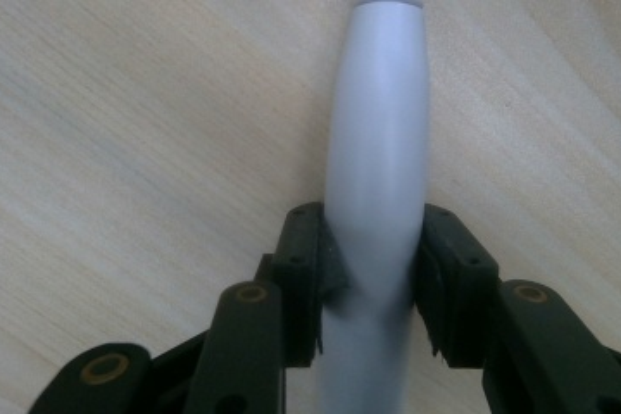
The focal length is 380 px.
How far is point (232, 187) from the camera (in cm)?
11.2
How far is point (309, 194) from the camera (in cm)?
11.2
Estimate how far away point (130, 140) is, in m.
0.109
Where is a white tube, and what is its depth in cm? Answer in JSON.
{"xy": [380, 126], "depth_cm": 8.0}
